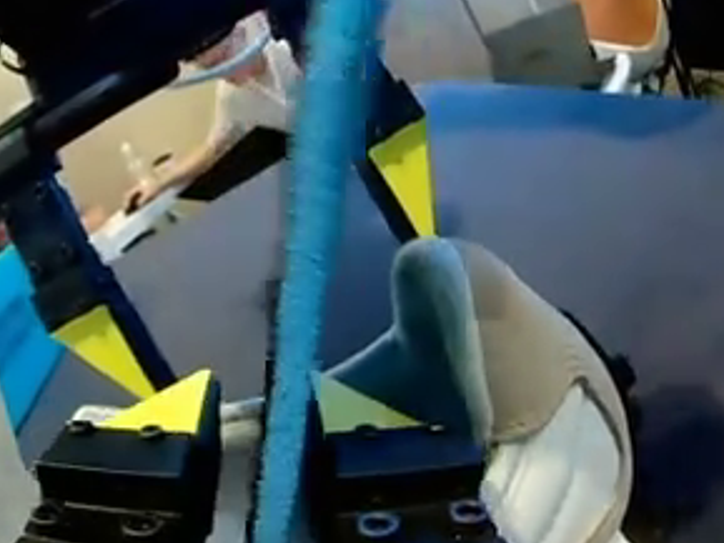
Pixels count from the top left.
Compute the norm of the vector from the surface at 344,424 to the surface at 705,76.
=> Roughly 2.526 m in a straight line.
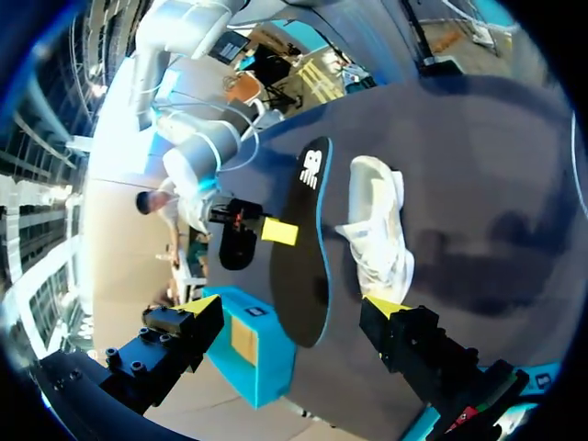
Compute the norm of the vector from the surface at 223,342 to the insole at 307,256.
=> Roughly 0.748 m in a straight line.
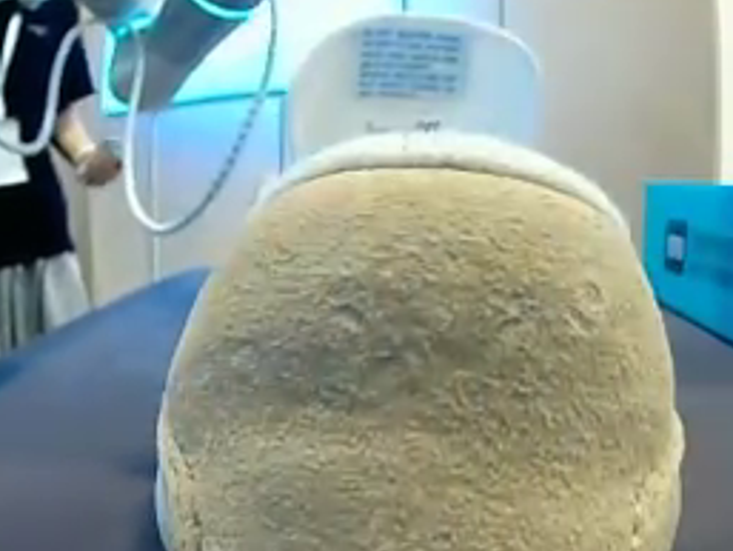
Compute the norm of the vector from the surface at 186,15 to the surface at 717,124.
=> Roughly 1.512 m in a straight line.
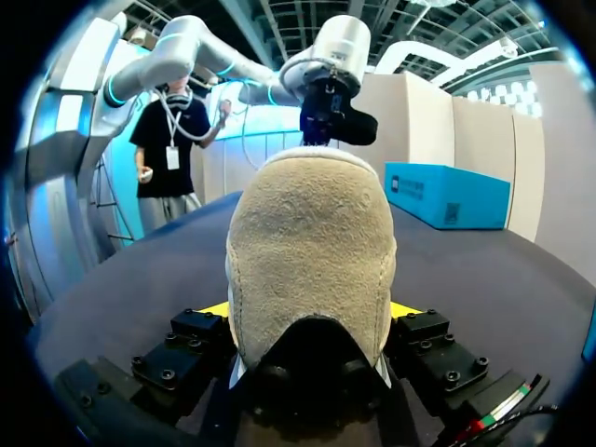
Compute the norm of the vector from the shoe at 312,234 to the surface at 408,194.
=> Roughly 0.515 m in a straight line.
